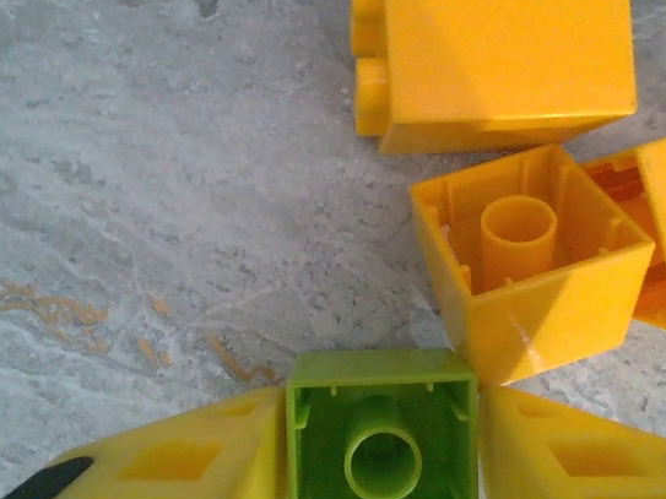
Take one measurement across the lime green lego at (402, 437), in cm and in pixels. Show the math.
True size ≈ 3.2 cm
Edges: (287, 439), (476, 436)
Size in pixels = √((476 - 287)² + (439 - 436)²) = 189 px
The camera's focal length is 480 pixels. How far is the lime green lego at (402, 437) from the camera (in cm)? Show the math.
Depth = focal length · true size / size in pixels = 480 · 3.2 / 189 = 8.1 cm
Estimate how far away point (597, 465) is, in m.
0.071
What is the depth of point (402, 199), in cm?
10.3
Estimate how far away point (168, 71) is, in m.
0.100
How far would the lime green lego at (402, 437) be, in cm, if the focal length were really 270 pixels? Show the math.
Depth = focal length · true size / size in pixels = 270 · 3.2 / 189 = 4.6 cm
